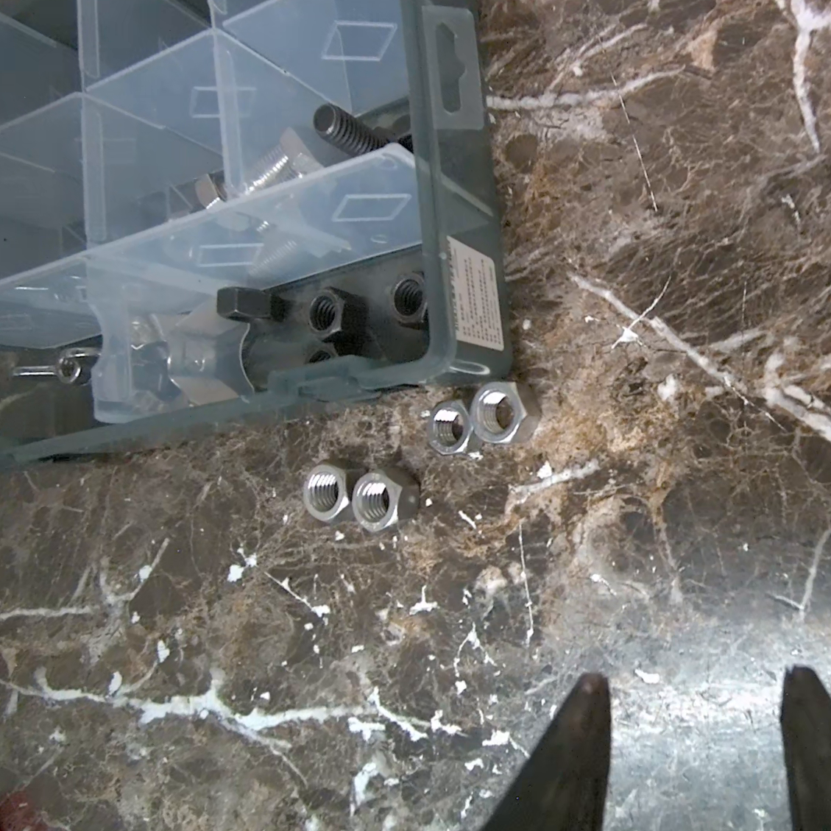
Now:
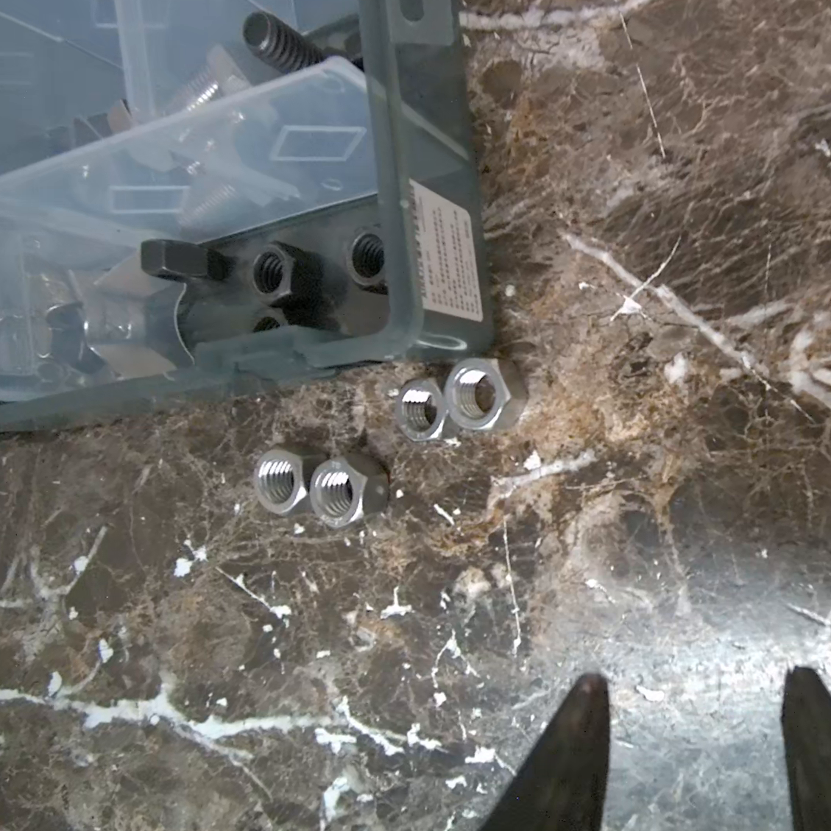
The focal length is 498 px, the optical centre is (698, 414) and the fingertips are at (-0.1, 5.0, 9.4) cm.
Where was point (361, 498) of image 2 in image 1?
[396, 505]
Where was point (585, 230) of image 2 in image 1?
[590, 272]
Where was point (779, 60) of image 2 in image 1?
[750, 131]
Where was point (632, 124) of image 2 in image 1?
[630, 184]
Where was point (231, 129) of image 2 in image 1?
[299, 197]
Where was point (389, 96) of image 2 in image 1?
[432, 170]
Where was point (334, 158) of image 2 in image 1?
[383, 218]
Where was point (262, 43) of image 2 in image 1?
[328, 129]
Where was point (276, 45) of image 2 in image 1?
[339, 129]
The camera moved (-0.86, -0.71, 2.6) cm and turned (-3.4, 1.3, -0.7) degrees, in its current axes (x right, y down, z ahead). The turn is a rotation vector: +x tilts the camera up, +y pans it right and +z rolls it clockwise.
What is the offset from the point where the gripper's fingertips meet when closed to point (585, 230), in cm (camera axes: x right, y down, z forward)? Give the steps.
Match in image 1: (590, 272)
Lens distortion: small
Without the rotation = (590, 272) rotated by (3.4, -1.3, 0.7) degrees = (578, 237)
Parallax in x = 578 − 585 = -7 px, too small to triangulate
Depth ≈ 17.3 cm
Right of the camera ≈ -4.0 cm
Down from the camera ≈ -6.0 cm
Offset = (right, down, depth) − fingertips = (-4.0, -6.0, 17.3) − (-0.1, 5.0, 9.4) = (-3.9, -11.0, 7.9) cm
Would closing now pinch that exact spot? no
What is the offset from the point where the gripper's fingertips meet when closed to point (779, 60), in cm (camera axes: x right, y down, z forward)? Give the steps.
Match in image 1: (750, 131)
Lens distortion: small
Without the rotation = (750, 131) rotated by (3.4, -1.3, 0.7) degrees = (744, 92)
Parallax in x = 744 − 779 = -35 px
Pixels from centre = 744 − 698 = 46 px
Depth = (focal length × move right − pixels from centre × move ahead) / parallax = (498 × (-0.86) − 46 × 2.6) / (-35) = (-428.28 − 119.6) / (-35) = -547.88 / (-35) = 15.7 cm
Right of the camera ≈ 2.6 cm
Down from the camera ≈ -10.5 cm
Offset = (right, down, depth) − fingertips = (2.6, -10.5, 15.7) − (-0.1, 5.0, 9.4) = (2.7, -15.5, 6.3) cm
Would closing now pinch that exact spot? no
